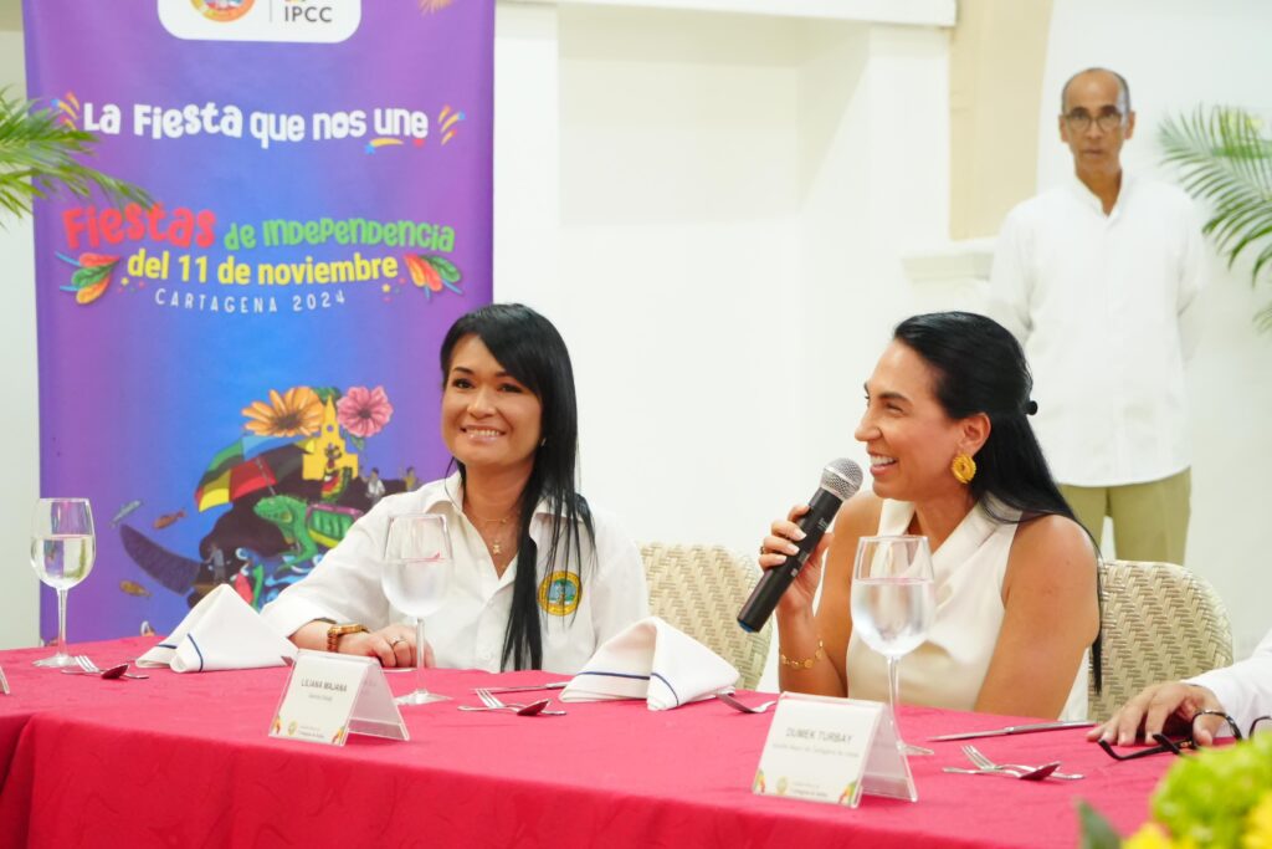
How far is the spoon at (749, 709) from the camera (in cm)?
277.8
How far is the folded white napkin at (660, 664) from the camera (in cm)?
285.8
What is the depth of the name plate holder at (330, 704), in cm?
260.3
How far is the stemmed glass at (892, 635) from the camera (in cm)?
245.0
